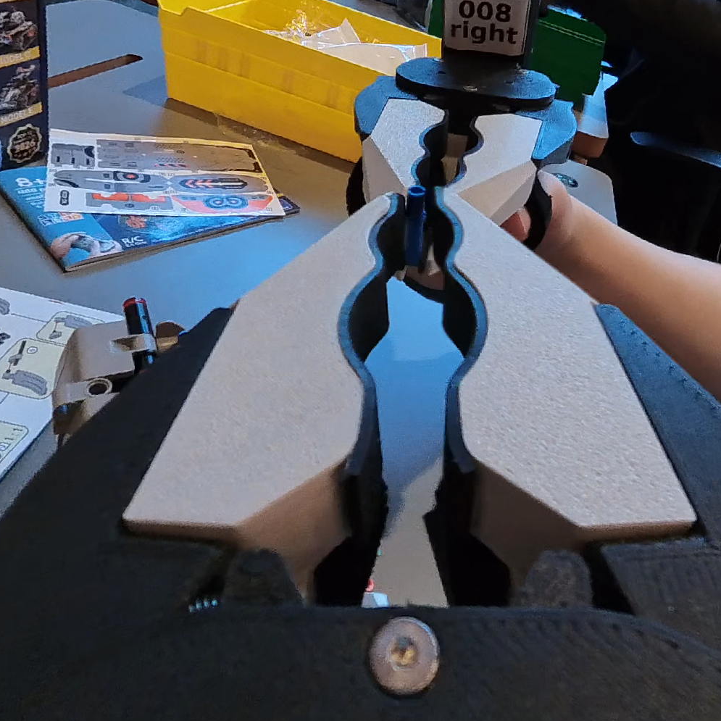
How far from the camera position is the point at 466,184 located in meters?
0.171

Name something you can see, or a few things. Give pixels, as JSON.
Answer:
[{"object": "small blue pin", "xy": [415, 219]}]

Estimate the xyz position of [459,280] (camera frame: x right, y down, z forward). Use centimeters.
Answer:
(1.7, -1.5, 10.0)

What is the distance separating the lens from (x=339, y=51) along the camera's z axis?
58.6cm

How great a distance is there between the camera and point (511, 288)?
9.6 centimetres

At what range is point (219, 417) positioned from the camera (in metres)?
0.082

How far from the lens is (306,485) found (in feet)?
0.241

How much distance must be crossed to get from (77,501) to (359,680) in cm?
3.9

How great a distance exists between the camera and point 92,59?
2.050ft

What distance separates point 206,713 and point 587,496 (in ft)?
0.139

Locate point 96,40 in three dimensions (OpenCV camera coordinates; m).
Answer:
(-0.313, -0.386, 0.667)

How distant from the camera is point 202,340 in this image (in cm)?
9.4

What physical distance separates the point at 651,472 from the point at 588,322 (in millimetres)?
27

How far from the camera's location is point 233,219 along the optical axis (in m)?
0.458
